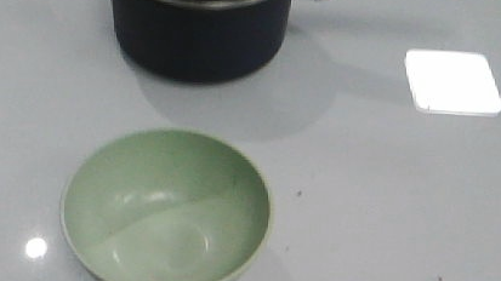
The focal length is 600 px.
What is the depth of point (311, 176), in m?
0.481
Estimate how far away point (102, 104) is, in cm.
51.9
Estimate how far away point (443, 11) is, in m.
0.620
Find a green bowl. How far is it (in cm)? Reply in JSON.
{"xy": [166, 208], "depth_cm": 45.8}
